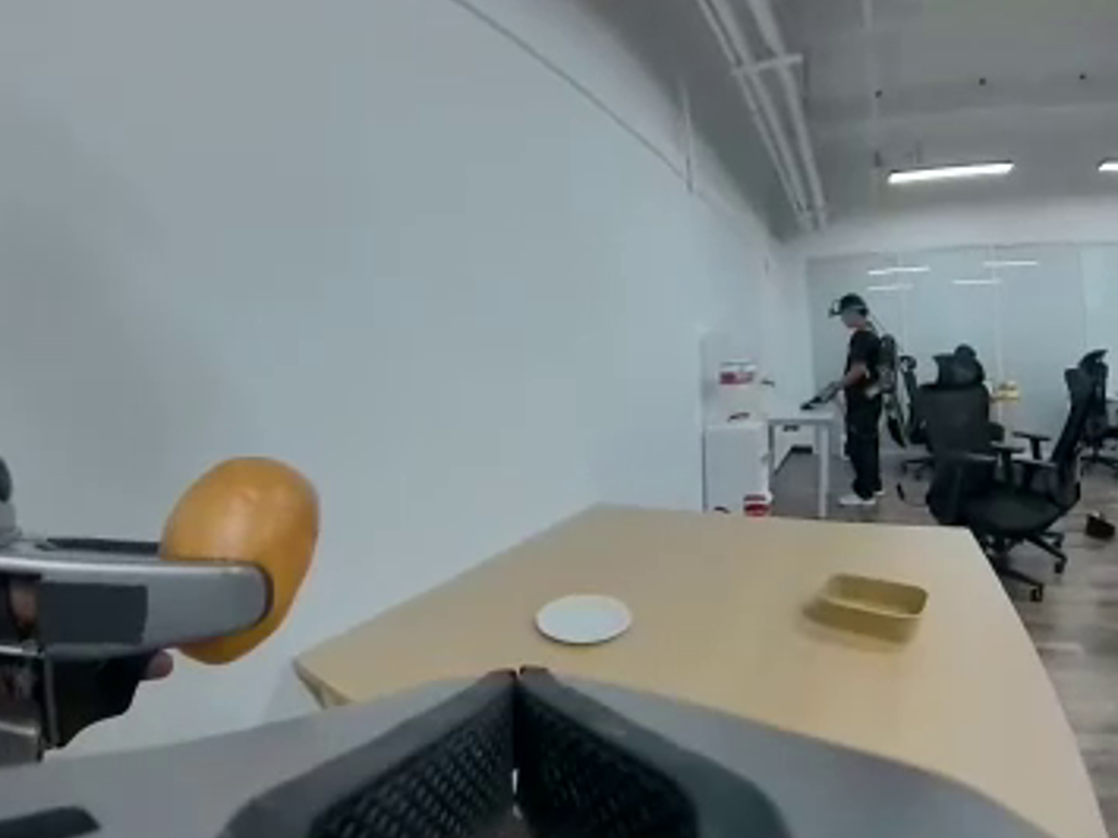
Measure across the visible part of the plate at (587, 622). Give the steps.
Actual span: about 15.1 cm
Edge pixels: (536, 619), (631, 619)
Span in the image = 631 - 536 = 95 px
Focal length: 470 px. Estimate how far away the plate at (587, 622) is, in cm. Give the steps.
Distance from the camera = focal length * actual span / span in the image = 470 * 15.1 / 95 = 74.7 cm
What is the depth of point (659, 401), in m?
1.841
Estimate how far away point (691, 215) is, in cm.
222.7
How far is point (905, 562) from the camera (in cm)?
75.7
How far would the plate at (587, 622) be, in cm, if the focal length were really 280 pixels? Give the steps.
Distance from the camera = focal length * actual span / span in the image = 280 * 15.1 / 95 = 44.5 cm
